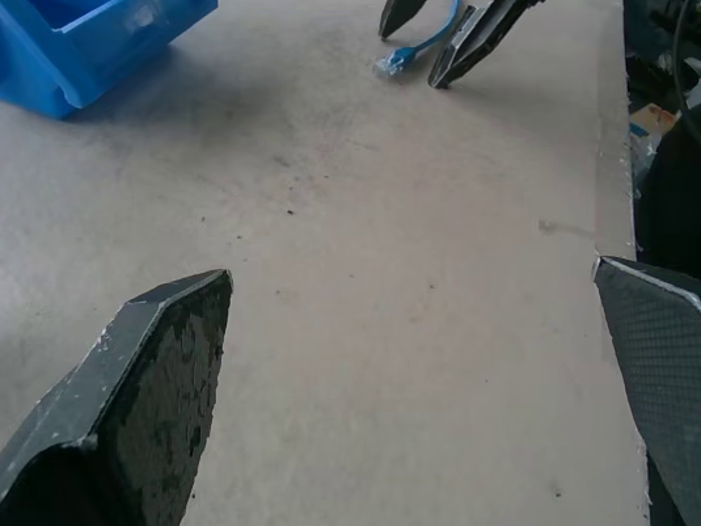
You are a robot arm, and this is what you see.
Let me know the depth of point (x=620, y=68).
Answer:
Approximately 37.3 centimetres
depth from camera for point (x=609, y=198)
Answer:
Approximately 26.8 centimetres
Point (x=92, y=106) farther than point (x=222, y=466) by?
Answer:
Approximately 10.2 centimetres
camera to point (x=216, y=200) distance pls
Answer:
Approximately 22.7 centimetres
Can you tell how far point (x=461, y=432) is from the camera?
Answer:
Approximately 17.1 centimetres
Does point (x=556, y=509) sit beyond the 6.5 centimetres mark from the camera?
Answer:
Yes
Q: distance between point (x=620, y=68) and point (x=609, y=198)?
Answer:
Approximately 16.6 centimetres
